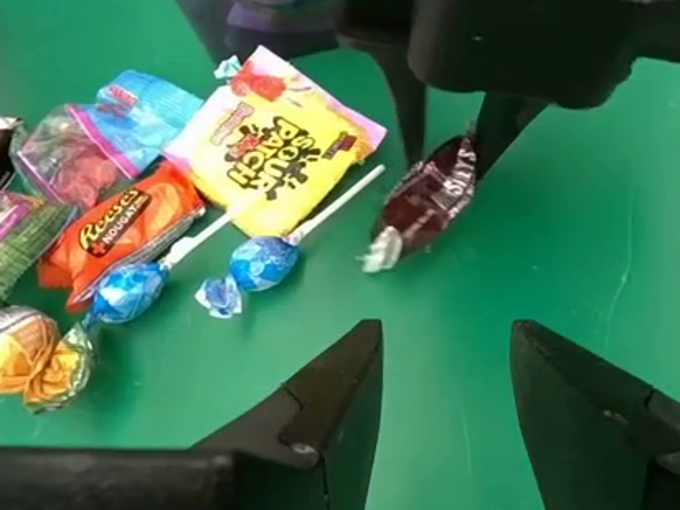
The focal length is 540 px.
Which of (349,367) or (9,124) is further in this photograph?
(9,124)

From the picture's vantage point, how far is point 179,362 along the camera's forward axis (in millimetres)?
204

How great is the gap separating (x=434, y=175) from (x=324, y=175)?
0.164 feet

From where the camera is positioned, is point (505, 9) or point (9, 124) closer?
point (505, 9)

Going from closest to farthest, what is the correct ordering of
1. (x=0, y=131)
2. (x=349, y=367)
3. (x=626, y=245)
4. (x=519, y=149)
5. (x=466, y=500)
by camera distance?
(x=349, y=367)
(x=466, y=500)
(x=626, y=245)
(x=519, y=149)
(x=0, y=131)

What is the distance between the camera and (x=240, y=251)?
0.204 m

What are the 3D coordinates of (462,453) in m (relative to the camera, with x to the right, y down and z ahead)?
(0.040, 0.063, 0.169)

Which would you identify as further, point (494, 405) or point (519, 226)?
point (519, 226)

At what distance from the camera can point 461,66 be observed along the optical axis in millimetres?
108

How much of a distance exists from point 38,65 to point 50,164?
10.5 cm

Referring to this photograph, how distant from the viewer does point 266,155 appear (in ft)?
0.769

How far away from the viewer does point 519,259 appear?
0.201m

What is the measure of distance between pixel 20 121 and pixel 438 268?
0.739 ft

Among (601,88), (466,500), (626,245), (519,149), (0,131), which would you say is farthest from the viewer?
(0,131)

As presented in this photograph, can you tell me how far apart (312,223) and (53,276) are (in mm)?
107

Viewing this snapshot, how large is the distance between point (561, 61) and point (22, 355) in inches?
7.53

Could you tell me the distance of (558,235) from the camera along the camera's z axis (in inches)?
8.00

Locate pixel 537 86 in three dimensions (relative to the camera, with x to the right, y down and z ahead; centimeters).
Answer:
(4.2, -3.6, 10.9)

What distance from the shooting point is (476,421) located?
173 millimetres

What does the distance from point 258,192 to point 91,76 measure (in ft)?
0.496

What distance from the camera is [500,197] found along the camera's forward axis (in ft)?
0.713

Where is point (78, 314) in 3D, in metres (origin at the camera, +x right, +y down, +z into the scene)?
(-0.104, 0.024, 0.221)

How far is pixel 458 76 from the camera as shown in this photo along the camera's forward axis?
110 mm
